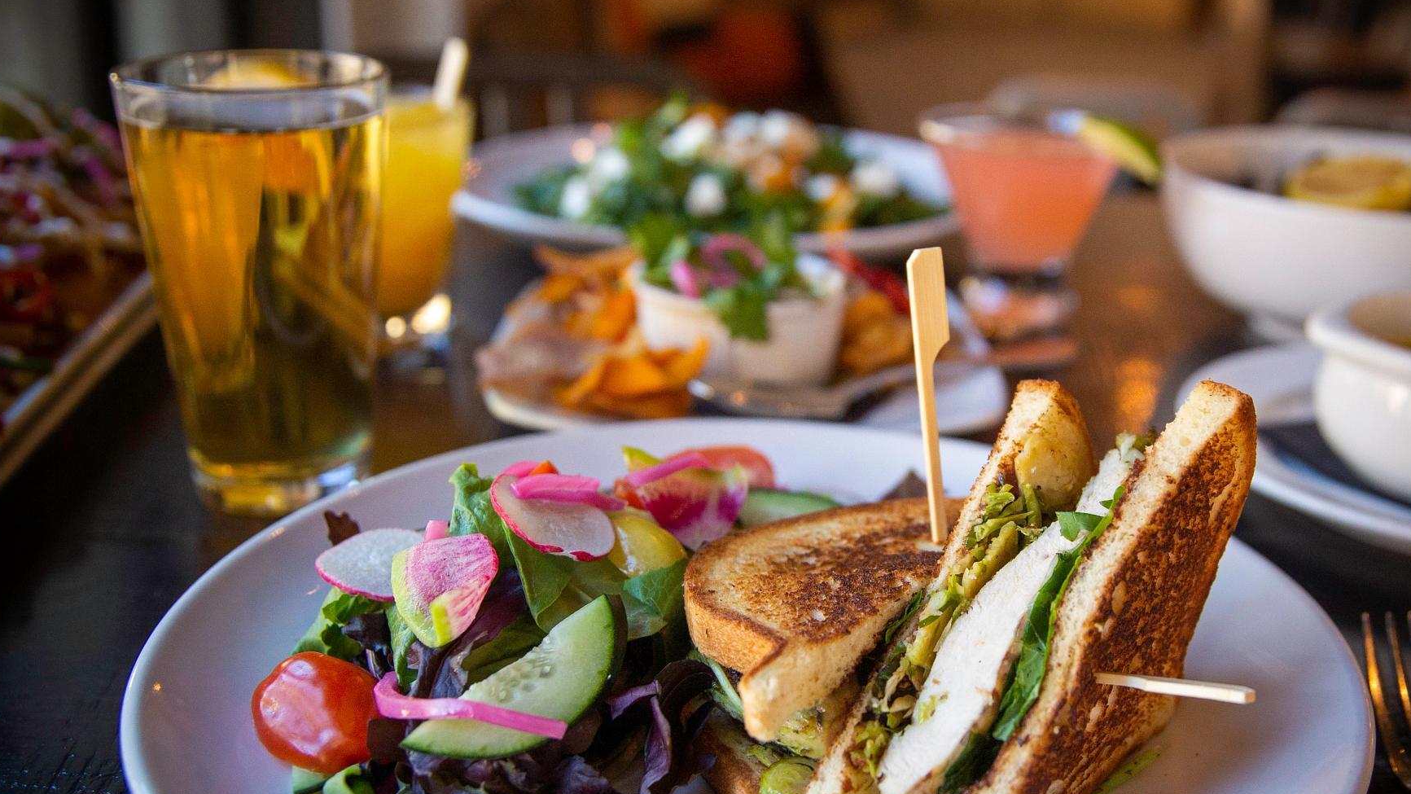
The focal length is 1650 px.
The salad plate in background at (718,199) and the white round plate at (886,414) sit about 0.278 meters from each other.
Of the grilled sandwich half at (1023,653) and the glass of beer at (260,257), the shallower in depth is the grilled sandwich half.
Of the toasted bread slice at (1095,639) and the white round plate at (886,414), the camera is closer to the toasted bread slice.
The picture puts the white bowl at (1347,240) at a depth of 0.675 meters.
